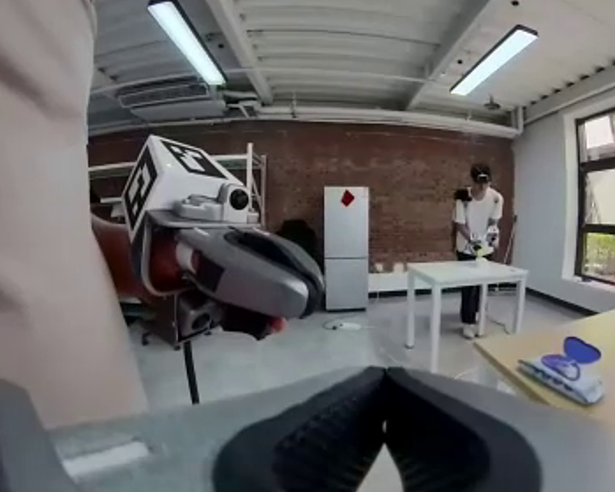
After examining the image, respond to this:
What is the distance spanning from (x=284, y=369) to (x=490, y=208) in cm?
235.6

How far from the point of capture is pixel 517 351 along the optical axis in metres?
0.623

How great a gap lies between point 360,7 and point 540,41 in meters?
1.806

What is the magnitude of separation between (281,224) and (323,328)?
167.2 cm

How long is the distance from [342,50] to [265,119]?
1.528 meters

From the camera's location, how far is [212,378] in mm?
2070

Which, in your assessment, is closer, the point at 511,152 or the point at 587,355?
the point at 587,355

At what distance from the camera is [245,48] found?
7.669 ft

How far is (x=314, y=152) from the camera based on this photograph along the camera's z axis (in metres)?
3.774

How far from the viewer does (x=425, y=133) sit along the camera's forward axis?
3.588 metres

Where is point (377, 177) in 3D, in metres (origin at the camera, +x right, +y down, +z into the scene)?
(1.009, -1.024, 3.737)

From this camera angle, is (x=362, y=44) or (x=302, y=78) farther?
(x=302, y=78)

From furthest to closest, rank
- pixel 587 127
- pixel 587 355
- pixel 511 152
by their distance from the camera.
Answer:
pixel 511 152 → pixel 587 127 → pixel 587 355

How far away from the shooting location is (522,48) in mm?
1332

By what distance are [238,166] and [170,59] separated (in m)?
1.600

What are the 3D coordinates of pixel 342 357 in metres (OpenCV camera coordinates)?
(0.278, 0.989, 2.269)

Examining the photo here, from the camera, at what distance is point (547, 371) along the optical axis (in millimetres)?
449

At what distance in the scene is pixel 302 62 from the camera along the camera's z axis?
2.776 meters

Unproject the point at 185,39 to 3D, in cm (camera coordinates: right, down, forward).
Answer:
(-107.5, -159.4, 182.2)

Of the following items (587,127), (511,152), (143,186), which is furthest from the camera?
(511,152)

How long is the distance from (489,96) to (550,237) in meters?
2.328

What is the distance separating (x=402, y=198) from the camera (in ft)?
12.274

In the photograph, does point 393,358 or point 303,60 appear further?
point 303,60
